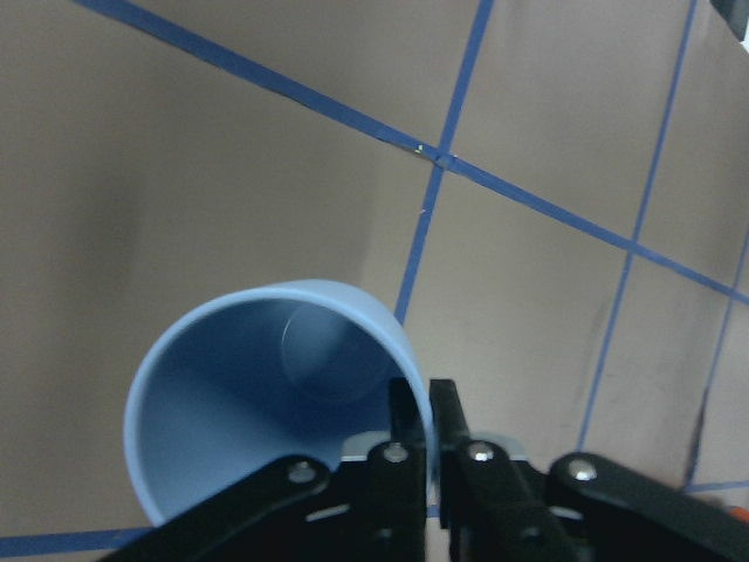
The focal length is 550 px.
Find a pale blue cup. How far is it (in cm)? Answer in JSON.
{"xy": [274, 371], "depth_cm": 23.9}
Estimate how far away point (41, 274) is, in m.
0.237
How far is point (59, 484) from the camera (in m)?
0.255
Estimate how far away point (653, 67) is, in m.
0.468
